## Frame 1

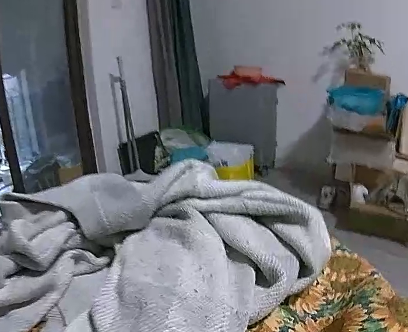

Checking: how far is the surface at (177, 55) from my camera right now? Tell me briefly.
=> It's 260 centimetres away.
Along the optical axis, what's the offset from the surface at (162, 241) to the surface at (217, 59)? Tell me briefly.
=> Just about 233 centimetres.
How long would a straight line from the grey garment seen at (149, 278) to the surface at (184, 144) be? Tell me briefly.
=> I get 226 centimetres.
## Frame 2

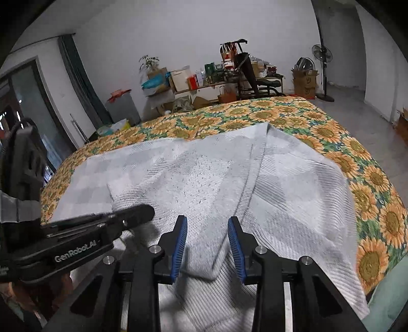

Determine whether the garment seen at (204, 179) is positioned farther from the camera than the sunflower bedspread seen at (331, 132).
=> Nope.
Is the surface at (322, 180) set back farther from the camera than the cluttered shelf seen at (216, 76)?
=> Nope.
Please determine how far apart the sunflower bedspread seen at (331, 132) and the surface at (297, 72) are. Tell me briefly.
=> The distance is about 245 centimetres.
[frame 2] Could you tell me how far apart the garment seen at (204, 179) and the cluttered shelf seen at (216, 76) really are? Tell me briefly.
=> Around 219 centimetres.
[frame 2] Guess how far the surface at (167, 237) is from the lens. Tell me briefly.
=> 10 centimetres or so.
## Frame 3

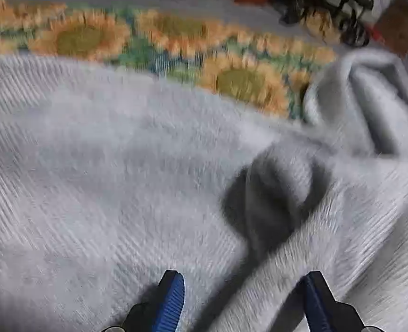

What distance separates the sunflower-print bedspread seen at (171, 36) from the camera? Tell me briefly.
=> Looks like 24 centimetres.
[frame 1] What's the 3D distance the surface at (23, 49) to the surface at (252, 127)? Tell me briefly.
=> Close to 161 centimetres.
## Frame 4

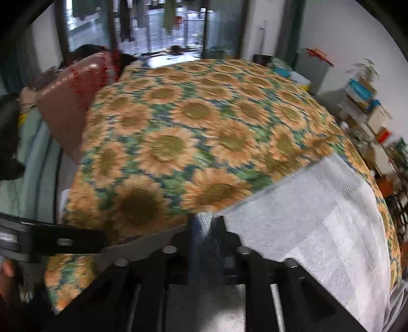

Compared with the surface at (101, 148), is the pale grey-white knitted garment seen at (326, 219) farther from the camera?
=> Nope.
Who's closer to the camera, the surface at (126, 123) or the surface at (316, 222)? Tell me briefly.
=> The surface at (316, 222).
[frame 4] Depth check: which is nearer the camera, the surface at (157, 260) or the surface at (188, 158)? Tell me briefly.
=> The surface at (157, 260) is closest.
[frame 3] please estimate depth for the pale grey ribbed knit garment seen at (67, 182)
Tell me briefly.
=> Somewhere near 15 centimetres.
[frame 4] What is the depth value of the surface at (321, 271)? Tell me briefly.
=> It's 10 centimetres away.
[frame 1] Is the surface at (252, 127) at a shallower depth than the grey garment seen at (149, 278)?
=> Nope.
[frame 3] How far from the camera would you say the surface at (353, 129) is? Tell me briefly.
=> About 22 centimetres.
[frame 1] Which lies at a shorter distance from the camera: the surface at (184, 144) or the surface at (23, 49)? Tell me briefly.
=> the surface at (23, 49)
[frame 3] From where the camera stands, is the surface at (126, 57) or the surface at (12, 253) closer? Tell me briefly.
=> The surface at (12, 253) is nearer.
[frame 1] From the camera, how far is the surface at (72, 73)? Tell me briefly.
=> It's 218 centimetres away.
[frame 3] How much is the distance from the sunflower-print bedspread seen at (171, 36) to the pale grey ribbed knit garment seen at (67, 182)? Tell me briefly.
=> Roughly 16 centimetres.
